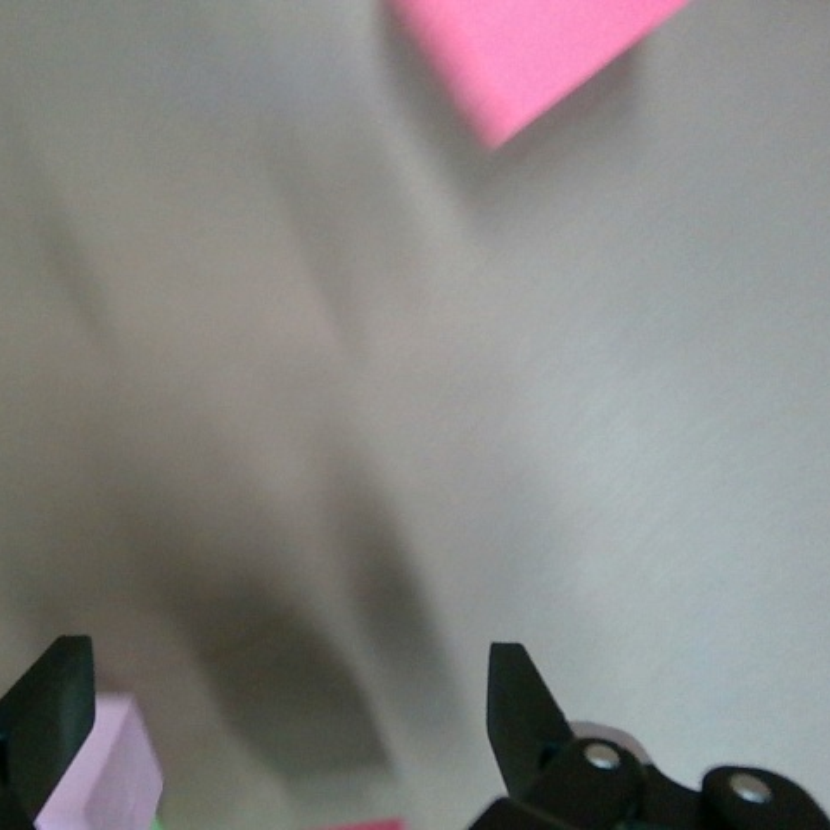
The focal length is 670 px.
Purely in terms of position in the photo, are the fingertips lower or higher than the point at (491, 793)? Higher.
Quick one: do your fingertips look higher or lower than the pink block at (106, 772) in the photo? Higher.
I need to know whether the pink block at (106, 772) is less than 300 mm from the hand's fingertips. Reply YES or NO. YES.
